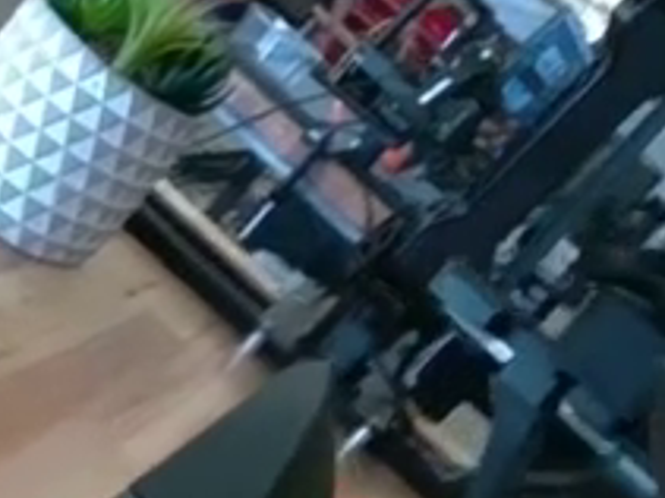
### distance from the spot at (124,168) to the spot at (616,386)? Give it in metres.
Straight line: 0.345 m.

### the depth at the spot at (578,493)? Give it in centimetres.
Close to 41.7 cm.

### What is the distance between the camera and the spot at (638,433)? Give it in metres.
Estimated at 0.413 m.

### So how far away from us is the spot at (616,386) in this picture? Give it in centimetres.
It's 40.4 cm away.

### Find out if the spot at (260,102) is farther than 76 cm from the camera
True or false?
True

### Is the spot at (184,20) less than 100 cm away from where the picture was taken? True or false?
True

